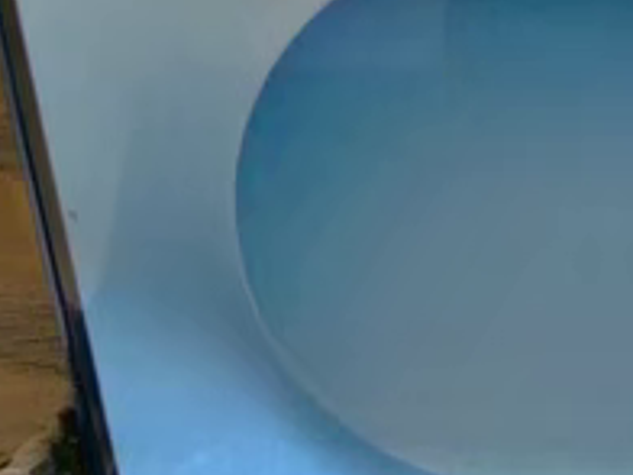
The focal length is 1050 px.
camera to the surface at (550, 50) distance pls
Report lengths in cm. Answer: 7.2 centimetres
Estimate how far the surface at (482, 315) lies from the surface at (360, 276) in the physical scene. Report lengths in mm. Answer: 10 millimetres
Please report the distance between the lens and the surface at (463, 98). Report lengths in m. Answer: 0.075 metres
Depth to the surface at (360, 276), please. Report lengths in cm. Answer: 8.2 centimetres
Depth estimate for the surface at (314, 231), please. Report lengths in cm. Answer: 8.1 centimetres
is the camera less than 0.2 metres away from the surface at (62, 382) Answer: yes
